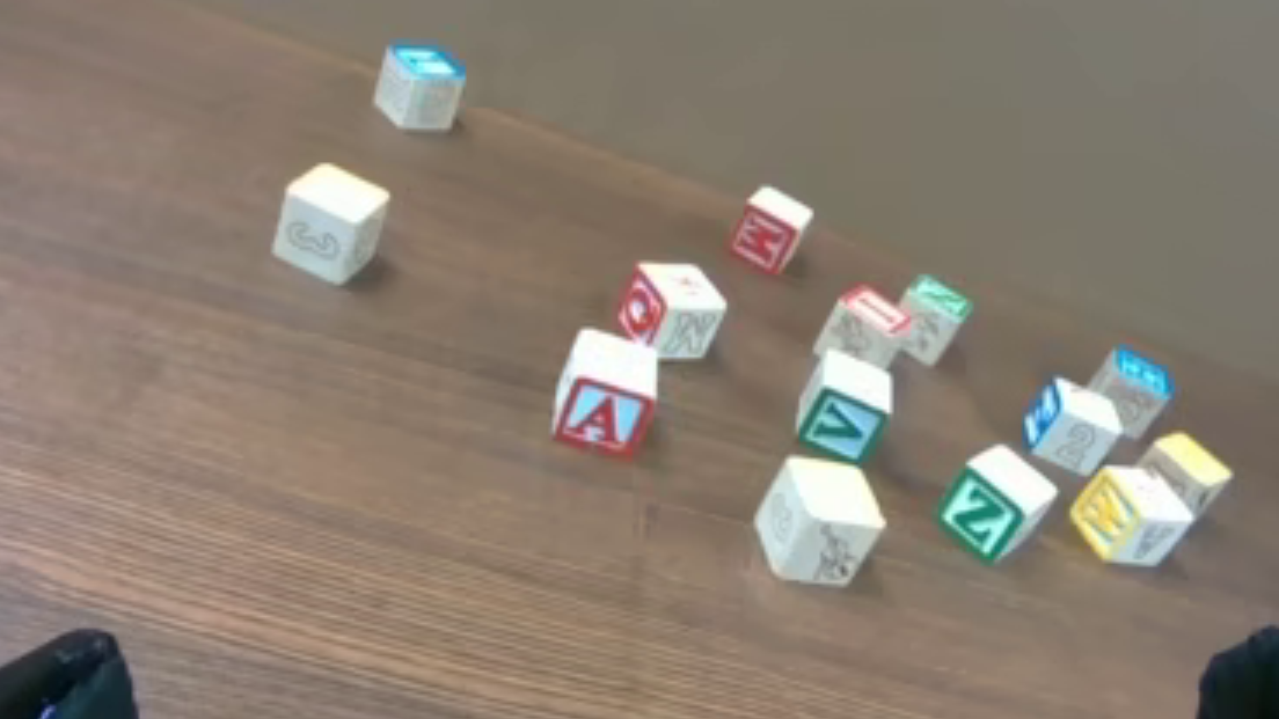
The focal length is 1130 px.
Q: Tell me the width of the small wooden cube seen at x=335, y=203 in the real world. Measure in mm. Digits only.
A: 36
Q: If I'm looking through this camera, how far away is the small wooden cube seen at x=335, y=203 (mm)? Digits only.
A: 408
